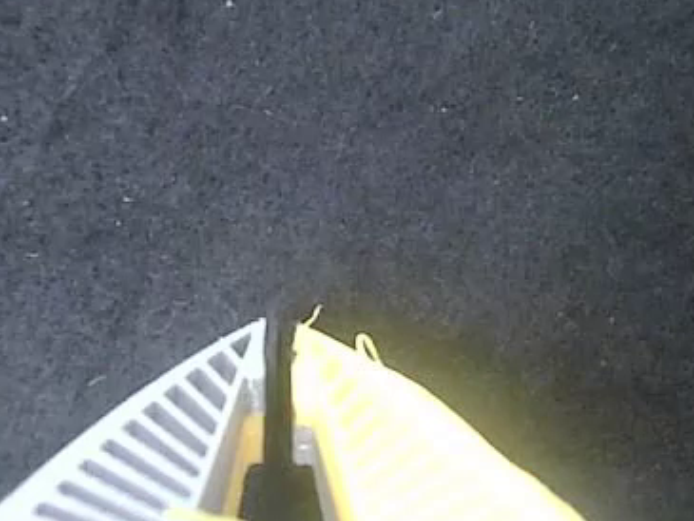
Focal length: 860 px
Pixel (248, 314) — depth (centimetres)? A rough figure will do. The camera is 14cm from pixel (248, 314).
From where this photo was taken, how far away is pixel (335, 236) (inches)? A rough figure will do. The camera is 5in from pixel (335, 236).
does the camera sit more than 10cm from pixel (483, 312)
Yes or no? yes
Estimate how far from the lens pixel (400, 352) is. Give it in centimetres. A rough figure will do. The depth is 14cm.
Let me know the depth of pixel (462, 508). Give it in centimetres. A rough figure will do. The camera is 9cm from pixel (462, 508).
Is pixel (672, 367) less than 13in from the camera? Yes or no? yes
